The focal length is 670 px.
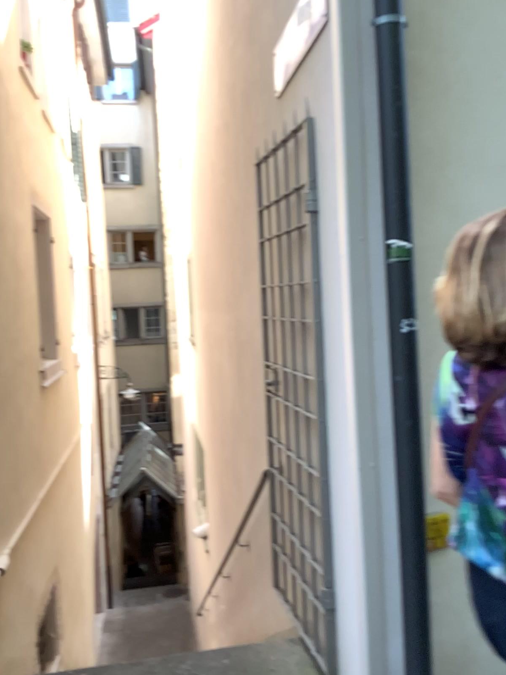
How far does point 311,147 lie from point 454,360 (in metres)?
1.47

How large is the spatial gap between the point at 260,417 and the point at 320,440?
70.3 inches

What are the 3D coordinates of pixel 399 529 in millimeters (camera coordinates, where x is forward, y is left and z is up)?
(2124, -464, -603)

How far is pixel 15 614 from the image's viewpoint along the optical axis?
4552mm

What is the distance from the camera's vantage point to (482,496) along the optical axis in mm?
1217

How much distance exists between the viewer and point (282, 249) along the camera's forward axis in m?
2.97

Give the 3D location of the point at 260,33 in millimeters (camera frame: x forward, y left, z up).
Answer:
(3313, -37, 1521)

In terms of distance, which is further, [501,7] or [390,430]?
[501,7]

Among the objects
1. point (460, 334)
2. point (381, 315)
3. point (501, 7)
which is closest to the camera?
point (460, 334)

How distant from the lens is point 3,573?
14.2 ft

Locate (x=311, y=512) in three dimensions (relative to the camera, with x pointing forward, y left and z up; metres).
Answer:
(2.73, -0.24, -0.71)

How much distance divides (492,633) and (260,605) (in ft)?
11.2

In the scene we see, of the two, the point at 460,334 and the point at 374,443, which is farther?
the point at 374,443

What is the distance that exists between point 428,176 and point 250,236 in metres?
1.89

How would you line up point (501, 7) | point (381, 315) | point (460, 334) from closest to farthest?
1. point (460, 334)
2. point (381, 315)
3. point (501, 7)

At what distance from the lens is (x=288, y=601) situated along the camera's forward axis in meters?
3.16

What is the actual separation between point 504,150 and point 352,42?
0.72m

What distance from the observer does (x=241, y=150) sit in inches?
160

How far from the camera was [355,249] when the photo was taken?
6.83ft

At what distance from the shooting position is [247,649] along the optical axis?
2821 millimetres

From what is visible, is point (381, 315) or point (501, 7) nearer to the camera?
point (381, 315)

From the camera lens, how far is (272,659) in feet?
9.02

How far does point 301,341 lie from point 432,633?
1.15 metres
